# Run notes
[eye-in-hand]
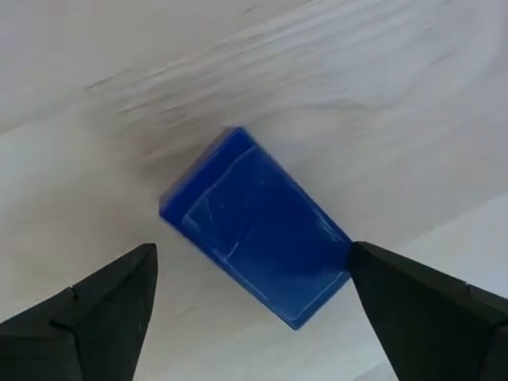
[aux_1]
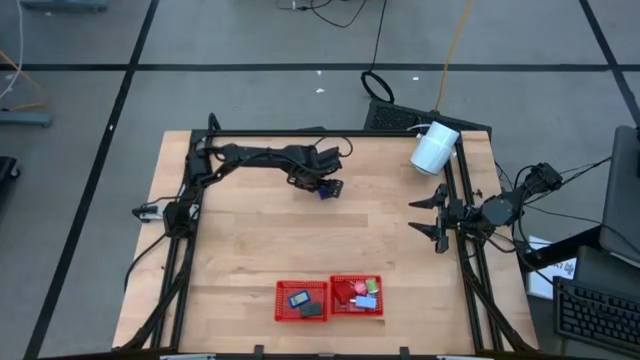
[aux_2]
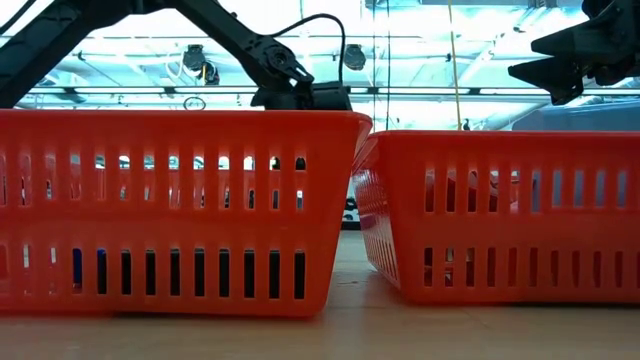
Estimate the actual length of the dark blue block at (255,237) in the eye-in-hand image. 2.3 inches
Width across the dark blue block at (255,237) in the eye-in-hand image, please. 1.3 inches
